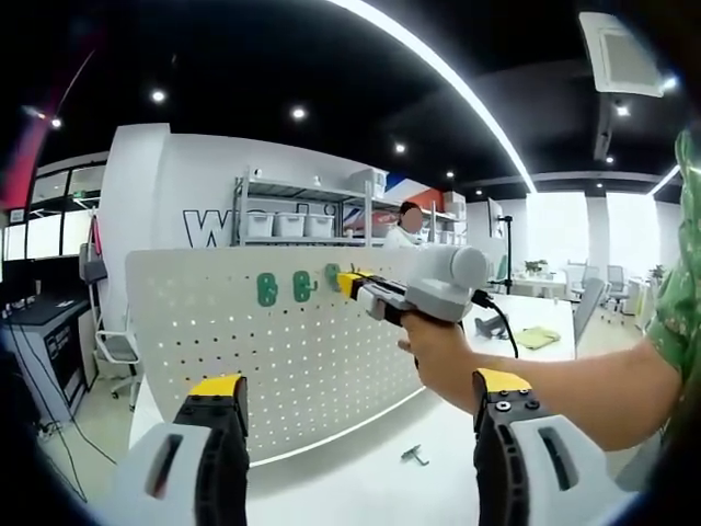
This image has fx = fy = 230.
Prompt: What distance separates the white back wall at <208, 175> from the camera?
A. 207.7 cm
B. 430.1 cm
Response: A. 207.7 cm

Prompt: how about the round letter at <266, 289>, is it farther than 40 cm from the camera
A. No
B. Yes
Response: A. No

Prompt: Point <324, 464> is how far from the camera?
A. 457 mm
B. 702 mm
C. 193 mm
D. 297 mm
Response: D. 297 mm

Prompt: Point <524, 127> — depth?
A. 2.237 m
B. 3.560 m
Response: A. 2.237 m

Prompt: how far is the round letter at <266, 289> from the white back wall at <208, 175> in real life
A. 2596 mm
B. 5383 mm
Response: A. 2596 mm

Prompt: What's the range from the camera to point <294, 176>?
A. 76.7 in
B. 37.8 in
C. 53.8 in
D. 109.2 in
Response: D. 109.2 in

